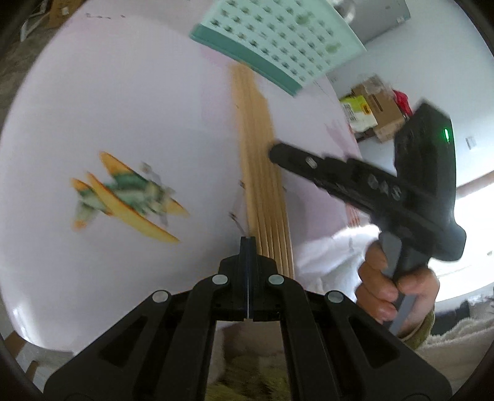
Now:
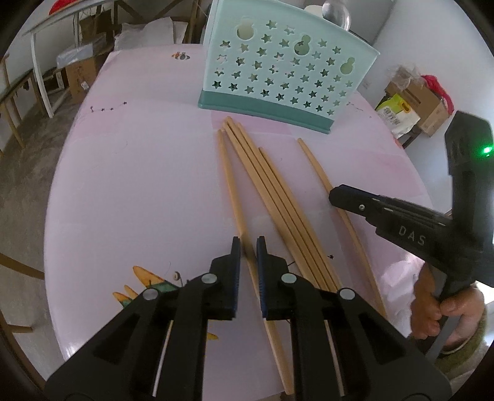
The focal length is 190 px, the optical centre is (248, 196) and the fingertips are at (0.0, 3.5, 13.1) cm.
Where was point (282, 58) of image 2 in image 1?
[282, 21]
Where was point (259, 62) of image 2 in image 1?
[261, 17]
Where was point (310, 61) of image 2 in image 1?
[304, 32]
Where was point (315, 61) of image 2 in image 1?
[307, 33]
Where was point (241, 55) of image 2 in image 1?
[249, 6]
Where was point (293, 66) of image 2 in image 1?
[287, 30]
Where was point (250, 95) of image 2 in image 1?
[240, 41]
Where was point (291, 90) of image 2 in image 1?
[277, 49]
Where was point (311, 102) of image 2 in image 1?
[290, 65]
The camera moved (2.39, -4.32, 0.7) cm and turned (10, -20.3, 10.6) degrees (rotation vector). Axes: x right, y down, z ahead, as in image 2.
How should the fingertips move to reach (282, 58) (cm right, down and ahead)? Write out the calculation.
Match in image 1: (282, 21)
Lens distortion: too large to triangulate
Depth by eye ≈ 16.1 cm
Right of the camera ≈ 3.6 cm
Down from the camera ≈ -14.8 cm
From the fingertips = (right, down, depth) − fingertips = (3.6, -14.8, 16.1) − (0.0, 3.5, 13.1) = (3.6, -18.3, 3.0) cm
Would the fingertips close on that exact spot? no
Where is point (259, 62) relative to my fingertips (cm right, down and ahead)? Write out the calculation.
Match in image 1: (261, 17)
Lens distortion: too large to triangulate
Depth by eye ≈ 16.6 cm
Right of the camera ≈ 1.2 cm
Down from the camera ≈ -14.3 cm
From the fingertips = (right, down, depth) − fingertips = (1.2, -14.3, 16.6) − (0.0, 3.5, 13.1) = (1.2, -17.8, 3.5) cm
Would the fingertips close on that exact spot? no
